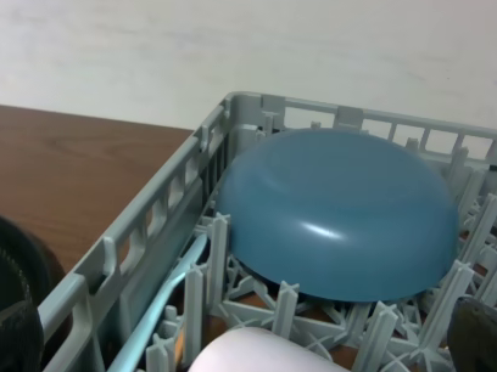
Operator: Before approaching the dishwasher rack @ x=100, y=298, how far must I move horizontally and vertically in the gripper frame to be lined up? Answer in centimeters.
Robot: left 8.3 cm / down 7.7 cm
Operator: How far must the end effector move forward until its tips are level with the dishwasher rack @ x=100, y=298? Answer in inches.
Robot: 4.1 in
